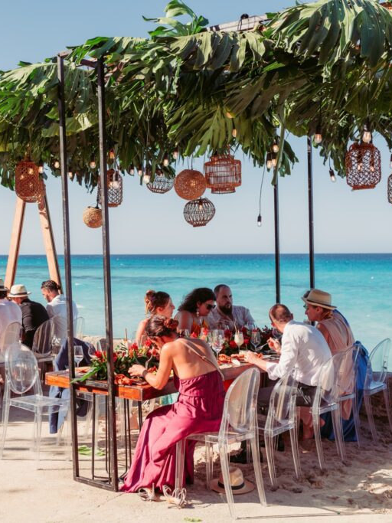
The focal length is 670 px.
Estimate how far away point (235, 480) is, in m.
4.801
